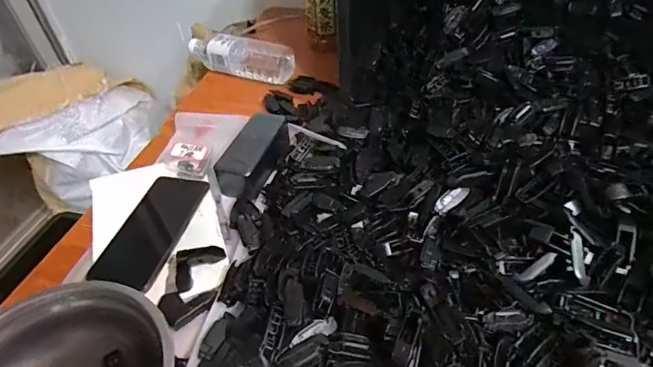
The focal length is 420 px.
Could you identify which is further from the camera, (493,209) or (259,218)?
(259,218)

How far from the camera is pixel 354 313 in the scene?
0.40 meters

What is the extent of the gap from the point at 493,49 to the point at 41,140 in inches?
41.00

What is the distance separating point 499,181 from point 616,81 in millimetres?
267

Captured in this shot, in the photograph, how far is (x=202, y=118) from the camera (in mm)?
631

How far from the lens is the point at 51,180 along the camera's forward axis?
1.08m

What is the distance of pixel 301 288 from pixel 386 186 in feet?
0.54

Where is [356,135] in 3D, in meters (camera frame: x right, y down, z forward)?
(0.041, -0.066, 0.574)

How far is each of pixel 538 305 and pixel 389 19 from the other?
0.50m

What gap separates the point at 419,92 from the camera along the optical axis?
2.023 ft

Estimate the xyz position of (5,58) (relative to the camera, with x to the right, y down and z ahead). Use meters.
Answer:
(-0.919, -0.358, 1.211)

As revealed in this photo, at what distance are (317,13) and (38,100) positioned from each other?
75.5 centimetres

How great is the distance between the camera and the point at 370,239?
477 millimetres

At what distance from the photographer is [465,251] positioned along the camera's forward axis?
43.1 centimetres

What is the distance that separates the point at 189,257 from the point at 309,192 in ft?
0.51

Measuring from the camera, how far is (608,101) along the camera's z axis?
0.56 metres

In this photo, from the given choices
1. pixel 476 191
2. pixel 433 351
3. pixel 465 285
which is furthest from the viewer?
pixel 476 191

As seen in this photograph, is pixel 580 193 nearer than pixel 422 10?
Yes

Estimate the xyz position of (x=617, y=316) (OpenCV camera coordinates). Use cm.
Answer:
(25.2, 11.5, 36.2)

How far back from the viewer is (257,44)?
0.74 m

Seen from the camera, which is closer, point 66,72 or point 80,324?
point 80,324

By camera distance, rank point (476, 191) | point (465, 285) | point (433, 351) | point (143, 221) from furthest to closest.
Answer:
1. point (143, 221)
2. point (476, 191)
3. point (465, 285)
4. point (433, 351)

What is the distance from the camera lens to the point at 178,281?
1.501 ft
